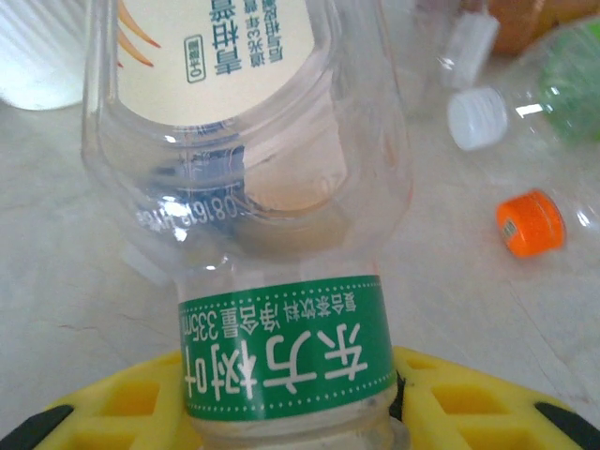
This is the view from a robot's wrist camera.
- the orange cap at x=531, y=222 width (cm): 2.9
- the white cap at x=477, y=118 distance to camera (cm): 19.3
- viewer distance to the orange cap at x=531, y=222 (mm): 173
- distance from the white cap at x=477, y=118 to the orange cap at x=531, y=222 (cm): 6.1
